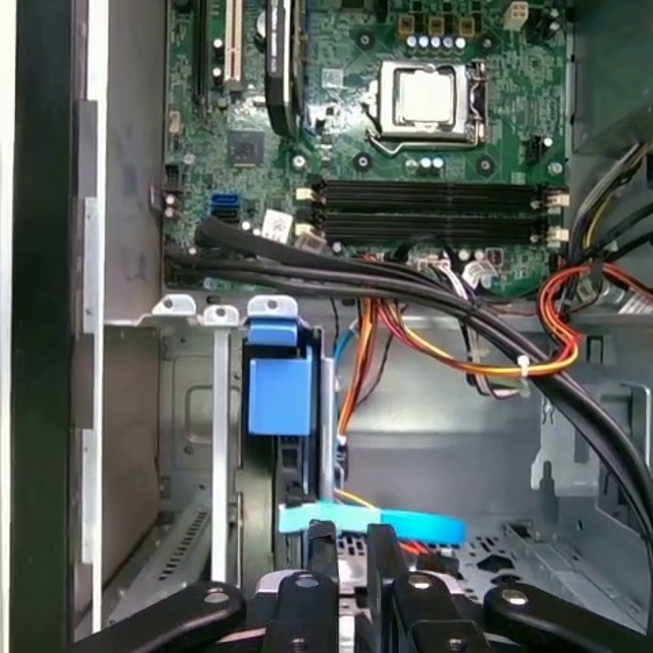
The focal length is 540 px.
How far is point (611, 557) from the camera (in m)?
0.28
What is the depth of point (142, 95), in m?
0.29
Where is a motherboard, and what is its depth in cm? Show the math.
Position in the image: (342, 128)
Edge pixels: (165, 144), (565, 147)
Apparent span = sqrt((565 - 165)**2 + (147 - 144)**2) = 400 px
Real span ~ 24.6 cm
Distance = focal length * real span / apparent span = 540 * 24.6 / 400 = 33.2 cm
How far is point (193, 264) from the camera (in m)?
0.28
